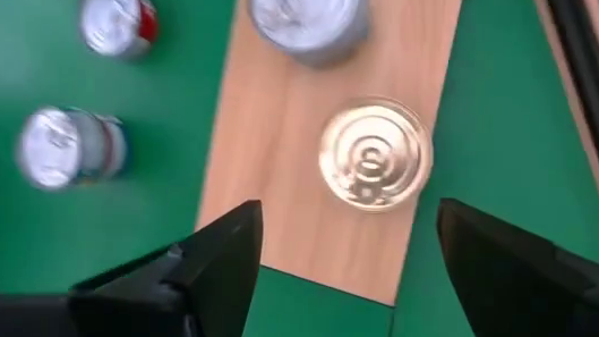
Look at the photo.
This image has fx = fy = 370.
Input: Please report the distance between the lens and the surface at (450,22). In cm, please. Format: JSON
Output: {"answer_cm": 28.9}
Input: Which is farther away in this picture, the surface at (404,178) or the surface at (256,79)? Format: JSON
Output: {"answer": "surface at (256,79)"}
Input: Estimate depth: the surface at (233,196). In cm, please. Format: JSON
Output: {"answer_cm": 35.4}
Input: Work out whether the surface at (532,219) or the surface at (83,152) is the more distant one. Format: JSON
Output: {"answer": "surface at (83,152)"}
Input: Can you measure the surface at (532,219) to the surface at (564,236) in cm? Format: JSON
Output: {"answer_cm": 2.8}
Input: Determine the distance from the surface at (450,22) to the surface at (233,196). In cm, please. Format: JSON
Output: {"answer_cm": 24.3}
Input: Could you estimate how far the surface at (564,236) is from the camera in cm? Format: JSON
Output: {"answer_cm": 31.0}
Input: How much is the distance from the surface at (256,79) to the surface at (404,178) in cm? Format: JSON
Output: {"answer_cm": 16.6}
